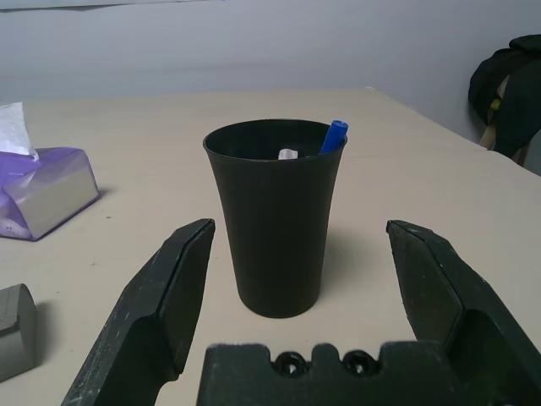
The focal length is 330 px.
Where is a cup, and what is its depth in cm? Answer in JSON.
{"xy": [275, 216], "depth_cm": 18.2}
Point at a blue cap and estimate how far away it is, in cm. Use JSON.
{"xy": [334, 134], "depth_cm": 18.6}
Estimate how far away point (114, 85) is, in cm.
136.0
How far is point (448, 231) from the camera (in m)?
0.31
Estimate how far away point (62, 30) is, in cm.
126.7
